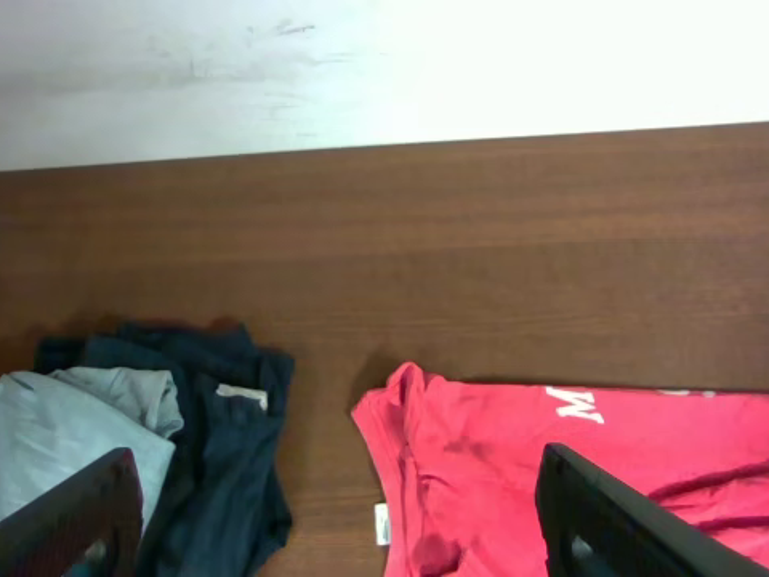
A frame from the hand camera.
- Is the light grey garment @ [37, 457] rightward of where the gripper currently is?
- no
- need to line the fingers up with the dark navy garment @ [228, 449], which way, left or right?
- left
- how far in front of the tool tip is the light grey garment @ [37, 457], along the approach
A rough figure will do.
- 0.23 m
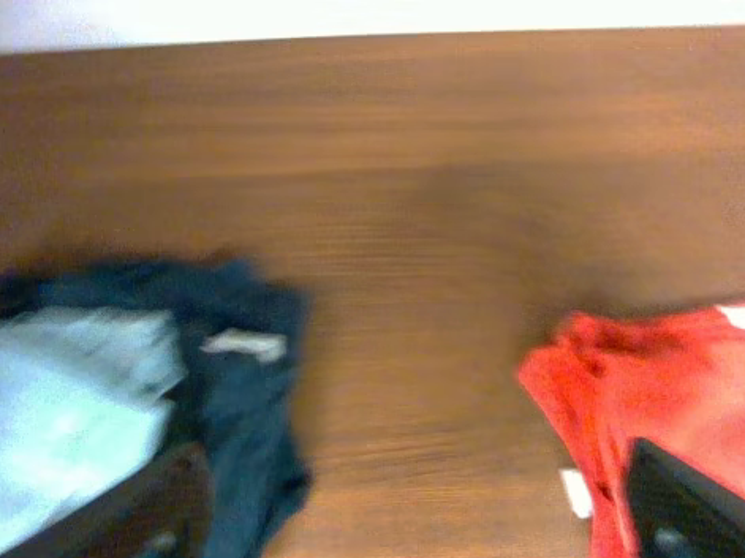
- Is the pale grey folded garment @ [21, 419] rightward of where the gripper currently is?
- no
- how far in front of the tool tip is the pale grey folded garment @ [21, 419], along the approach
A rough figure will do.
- 0.18 m
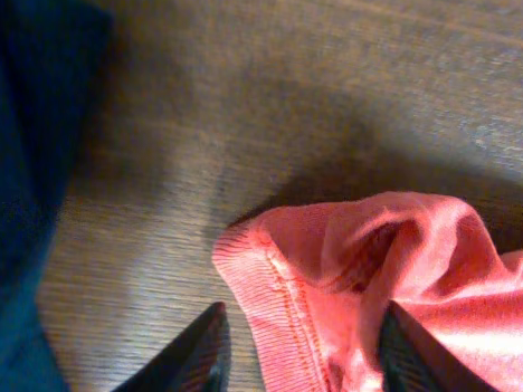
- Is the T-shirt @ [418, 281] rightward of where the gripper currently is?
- yes
